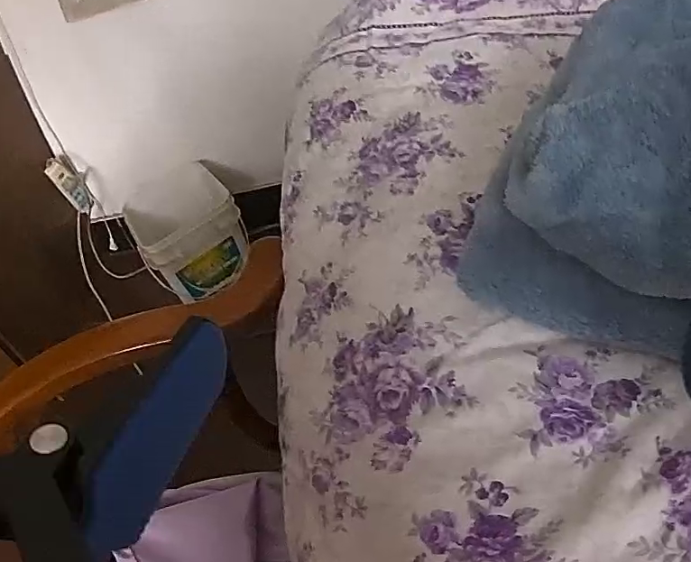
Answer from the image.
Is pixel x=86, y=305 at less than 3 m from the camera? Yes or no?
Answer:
yes
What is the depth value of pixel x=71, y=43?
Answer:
116.4 cm
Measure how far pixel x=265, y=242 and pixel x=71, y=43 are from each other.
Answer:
105.7 cm
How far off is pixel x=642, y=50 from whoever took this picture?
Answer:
21.5 cm
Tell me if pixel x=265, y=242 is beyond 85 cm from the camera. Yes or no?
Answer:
no
